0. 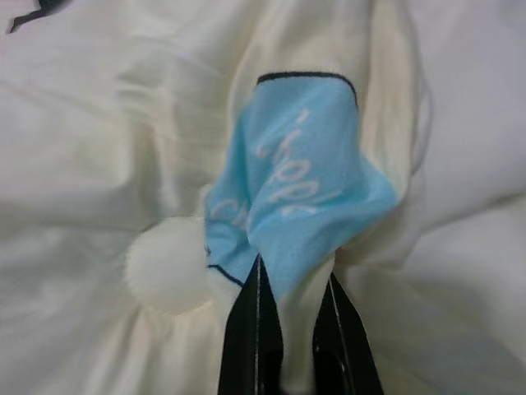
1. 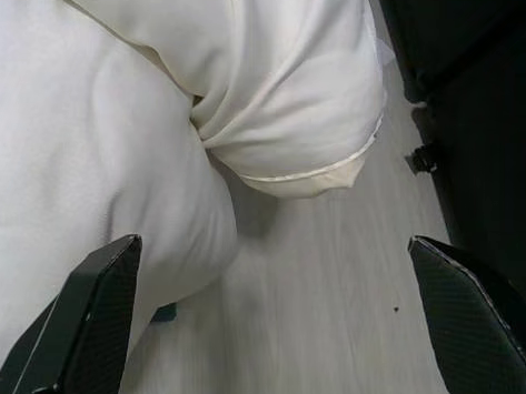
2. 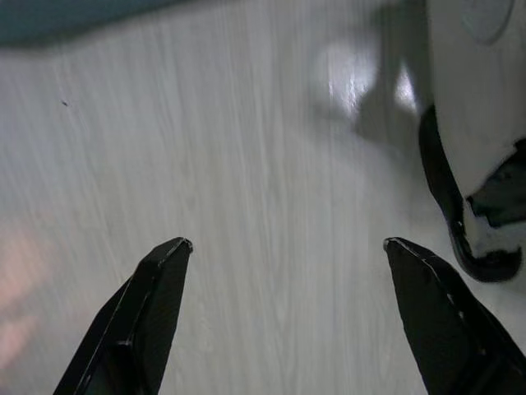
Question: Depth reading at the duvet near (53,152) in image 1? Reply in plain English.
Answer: Depth: 13 cm.

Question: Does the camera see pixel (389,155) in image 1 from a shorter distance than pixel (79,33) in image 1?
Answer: No.

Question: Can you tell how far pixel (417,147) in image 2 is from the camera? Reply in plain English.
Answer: Around 41 cm.

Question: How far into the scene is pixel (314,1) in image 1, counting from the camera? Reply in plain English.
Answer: 19 cm, roughly.

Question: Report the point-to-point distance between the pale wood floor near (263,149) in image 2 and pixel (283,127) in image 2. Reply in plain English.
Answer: Best guess: 4 cm.

